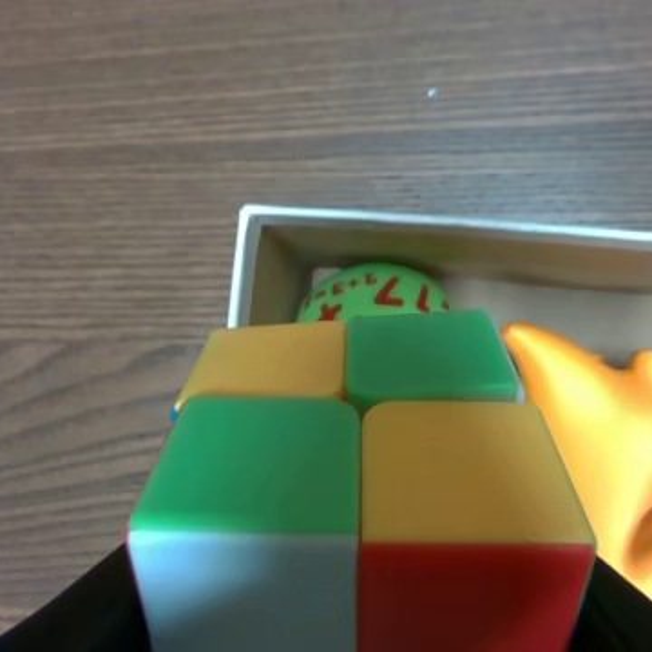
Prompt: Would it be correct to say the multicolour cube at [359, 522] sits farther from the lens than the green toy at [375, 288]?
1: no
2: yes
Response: 1

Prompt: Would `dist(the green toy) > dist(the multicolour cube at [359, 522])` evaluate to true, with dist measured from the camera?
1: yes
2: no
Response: 1

